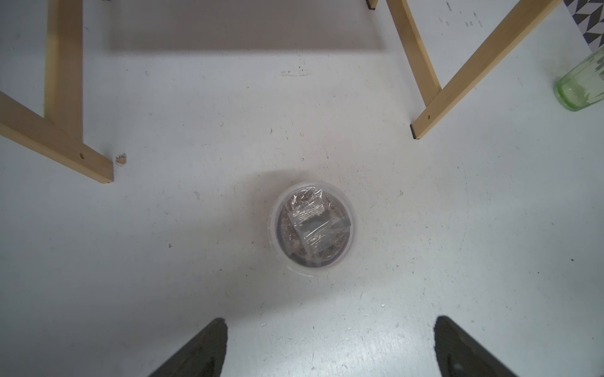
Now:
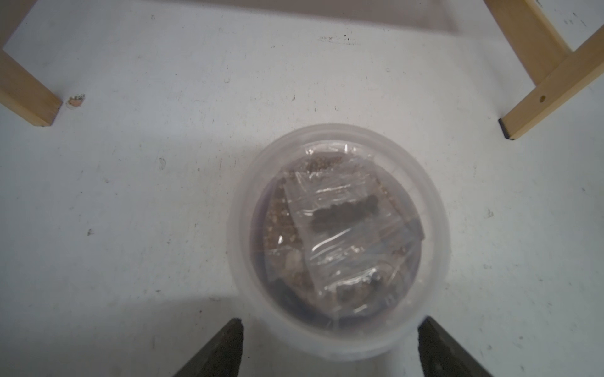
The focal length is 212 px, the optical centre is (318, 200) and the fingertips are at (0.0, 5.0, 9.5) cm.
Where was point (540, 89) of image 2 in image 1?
[427, 110]
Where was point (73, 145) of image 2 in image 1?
[134, 192]
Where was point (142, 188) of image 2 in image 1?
[191, 214]
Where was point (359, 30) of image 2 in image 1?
[309, 59]
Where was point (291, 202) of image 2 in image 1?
[291, 219]
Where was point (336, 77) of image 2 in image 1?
[298, 108]
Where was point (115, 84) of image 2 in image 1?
[143, 141]
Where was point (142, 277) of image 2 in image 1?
[209, 264]
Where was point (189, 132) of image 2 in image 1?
[207, 170]
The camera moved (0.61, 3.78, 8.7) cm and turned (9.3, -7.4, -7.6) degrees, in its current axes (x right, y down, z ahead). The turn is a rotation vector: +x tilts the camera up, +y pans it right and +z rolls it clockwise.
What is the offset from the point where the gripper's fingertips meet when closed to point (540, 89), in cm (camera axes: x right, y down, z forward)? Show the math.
In image 1: (427, 110)
Lens distortion: small
Corrected for the turn = (427, 110) rotated by (-9.3, 7.4, 7.6) degrees = (467, 160)
Shift in x = 467 - 540 = -73 px
Pixels from centre = 467 - 318 = 149 px
Depth = (focal length · move right - pixels from centre · move ahead) / shift = (212 · 0.61 - 149 · 8.7) / (-73) = (129.32 - 1296.3) / (-73) = -1166.98 / (-73) = 16.0 cm
Right of the camera ≈ 16.7 cm
Down from the camera ≈ -8.1 cm
From the fingertips = (right, down, depth) - fingertips = (16.7, -8.1, 16.0) - (0.0, 5.0, 9.5) = (16.7, -13.1, 6.5) cm
Would the fingertips close on that exact spot? no
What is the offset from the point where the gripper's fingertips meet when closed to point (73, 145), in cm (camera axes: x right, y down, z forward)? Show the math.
In image 1: (134, 192)
Lens distortion: small
Corrected for the turn = (134, 192) rotated by (-9.3, 7.4, 7.6) degrees = (178, 205)
Shift in x = 178 - 73 = 105 px
Pixels from centre = 178 - 318 = -140 px
Depth = (focal length · move right - pixels from centre · move ahead) / shift = (212 · 0.61 - (-140) · 8.7) / 105 = (129.32 - (-1218)) / 105 = 1347.32 / 105 = 12.8 cm
Right of the camera ≈ -14.9 cm
Down from the camera ≈ -3.2 cm
From the fingertips = (right, down, depth) - fingertips = (-14.9, -3.2, 12.8) - (0.0, 5.0, 9.5) = (-14.9, -8.2, 3.3) cm
Would the fingertips close on that exact spot? no
